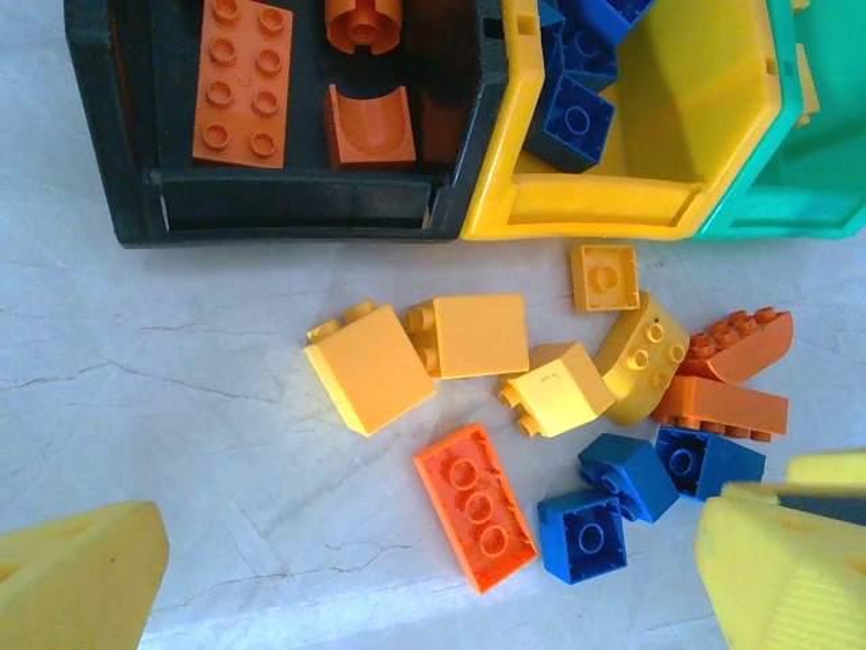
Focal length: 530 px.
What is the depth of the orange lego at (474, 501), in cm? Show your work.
Real size ≈ 6.6 cm
Opposite edges: (446, 438), (508, 575)
Apparent size = sqrt((508 - 446)^2 + (575 - 438)^2) = 150 px
Distance = focal length * real size / apparent size = 530 * 6.6 / 150 = 23.3 cm
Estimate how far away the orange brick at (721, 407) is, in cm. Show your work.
Real size ≈ 2.4 cm
Opposite edges: (717, 433), (726, 383)
Apparent size = sqrt((726 - 717)^2 + (433 - 383)^2) = 51 px
Distance = focal length * real size / apparent size = 530 * 2.4 / 51 = 24.9 cm
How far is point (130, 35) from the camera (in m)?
0.15
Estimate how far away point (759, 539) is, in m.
0.08
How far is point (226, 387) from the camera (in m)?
0.20
